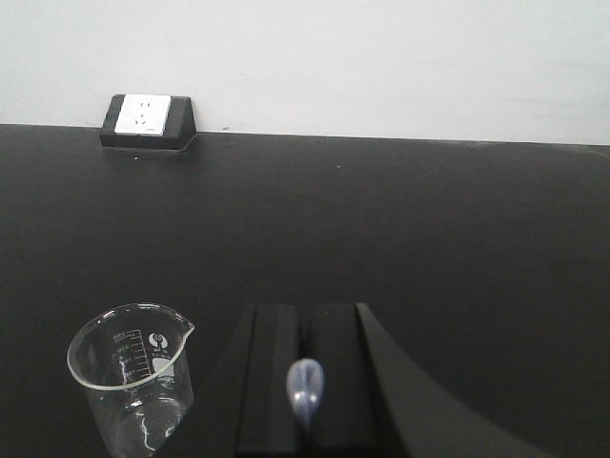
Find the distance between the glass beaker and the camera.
36.4 cm.
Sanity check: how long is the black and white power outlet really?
15.0 cm.
